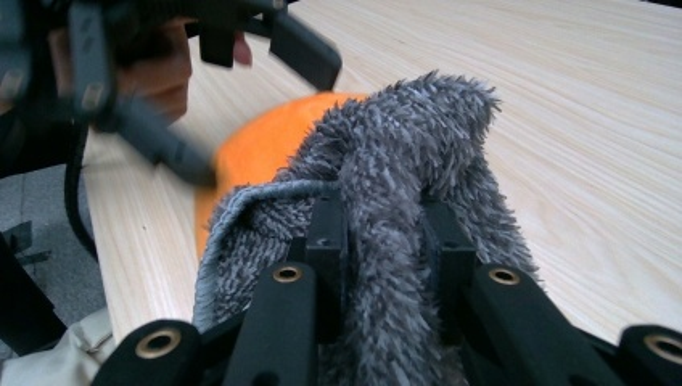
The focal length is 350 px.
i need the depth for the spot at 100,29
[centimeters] It's 13.6 centimeters away.
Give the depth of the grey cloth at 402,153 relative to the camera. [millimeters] 87 millimeters.
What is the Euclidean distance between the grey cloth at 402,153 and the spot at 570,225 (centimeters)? About 17.2 centimeters, straight-line.
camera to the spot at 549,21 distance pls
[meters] About 0.394 meters.
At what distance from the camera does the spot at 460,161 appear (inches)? The camera is 3.7 inches from the spot at 460,161.
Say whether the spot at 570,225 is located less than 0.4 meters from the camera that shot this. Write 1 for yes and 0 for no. 1
